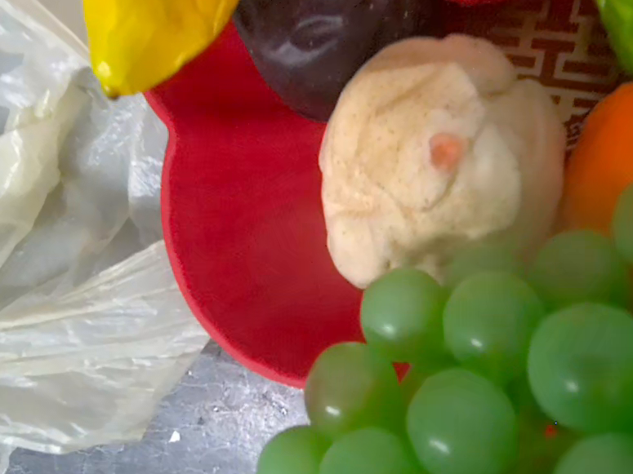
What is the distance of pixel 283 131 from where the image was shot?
0.191m

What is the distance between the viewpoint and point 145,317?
0.588 ft

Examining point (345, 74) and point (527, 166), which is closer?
point (527, 166)

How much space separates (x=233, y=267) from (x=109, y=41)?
0.076m

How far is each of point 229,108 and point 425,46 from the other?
78mm

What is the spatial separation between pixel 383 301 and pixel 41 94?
142 millimetres

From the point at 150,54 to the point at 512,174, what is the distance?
7.9 cm

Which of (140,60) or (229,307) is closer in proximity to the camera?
(140,60)

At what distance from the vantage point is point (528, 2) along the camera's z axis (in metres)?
0.176

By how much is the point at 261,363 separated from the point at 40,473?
0.170m

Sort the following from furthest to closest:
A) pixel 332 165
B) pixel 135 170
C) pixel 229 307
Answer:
pixel 135 170 > pixel 229 307 > pixel 332 165

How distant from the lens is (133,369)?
0.183 meters

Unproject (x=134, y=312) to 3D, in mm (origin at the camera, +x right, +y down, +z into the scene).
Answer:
(-56, 23, 178)

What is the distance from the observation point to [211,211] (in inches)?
6.96

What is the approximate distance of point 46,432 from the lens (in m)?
0.177

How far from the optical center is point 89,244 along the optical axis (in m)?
0.242

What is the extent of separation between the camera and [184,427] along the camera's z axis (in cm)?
23.0

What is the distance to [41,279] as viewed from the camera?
0.805 feet

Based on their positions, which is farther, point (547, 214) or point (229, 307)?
point (229, 307)

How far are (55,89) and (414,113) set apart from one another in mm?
132

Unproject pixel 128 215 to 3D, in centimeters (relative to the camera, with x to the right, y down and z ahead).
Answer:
(-7.7, -0.7, 23.9)

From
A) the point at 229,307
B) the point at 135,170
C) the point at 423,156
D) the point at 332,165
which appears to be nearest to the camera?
the point at 423,156

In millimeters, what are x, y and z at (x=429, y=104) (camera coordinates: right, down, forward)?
(23, -25, 111)
